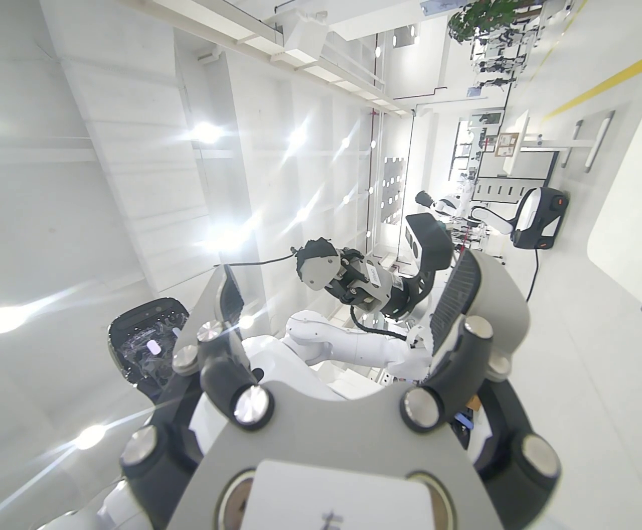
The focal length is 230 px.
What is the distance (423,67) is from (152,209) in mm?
7820

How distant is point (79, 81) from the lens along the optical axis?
3011 mm

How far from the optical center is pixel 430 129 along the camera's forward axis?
7.29 meters

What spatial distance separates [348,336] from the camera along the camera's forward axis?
60.7 cm

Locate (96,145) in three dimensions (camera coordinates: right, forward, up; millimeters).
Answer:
(-3573, 3272, 1496)

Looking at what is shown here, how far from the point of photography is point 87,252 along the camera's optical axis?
355.4cm

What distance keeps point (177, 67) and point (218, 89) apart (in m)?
0.66

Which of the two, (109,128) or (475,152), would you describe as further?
(475,152)

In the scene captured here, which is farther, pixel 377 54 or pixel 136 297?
pixel 377 54

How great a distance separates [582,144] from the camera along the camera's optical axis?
2013 mm

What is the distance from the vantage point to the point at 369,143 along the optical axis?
827.6cm

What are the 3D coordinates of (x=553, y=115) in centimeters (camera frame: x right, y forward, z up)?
(286.6, 300.4, 177.6)

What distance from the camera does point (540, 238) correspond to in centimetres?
229.5

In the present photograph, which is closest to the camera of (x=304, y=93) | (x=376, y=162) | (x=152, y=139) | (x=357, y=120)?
(x=152, y=139)

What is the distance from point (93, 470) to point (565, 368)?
19.786 ft

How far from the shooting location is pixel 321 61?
4917mm

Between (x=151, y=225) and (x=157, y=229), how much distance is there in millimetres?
108

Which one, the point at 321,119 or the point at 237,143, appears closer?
the point at 237,143

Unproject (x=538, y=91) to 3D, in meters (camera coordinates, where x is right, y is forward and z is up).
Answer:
(3.417, 3.843, 2.686)

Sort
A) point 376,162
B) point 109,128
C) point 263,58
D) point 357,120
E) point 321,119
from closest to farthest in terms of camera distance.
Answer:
point 109,128
point 263,58
point 321,119
point 357,120
point 376,162

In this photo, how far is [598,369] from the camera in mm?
1375

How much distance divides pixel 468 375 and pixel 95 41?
17.497 feet

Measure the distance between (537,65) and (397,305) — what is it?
6310 mm
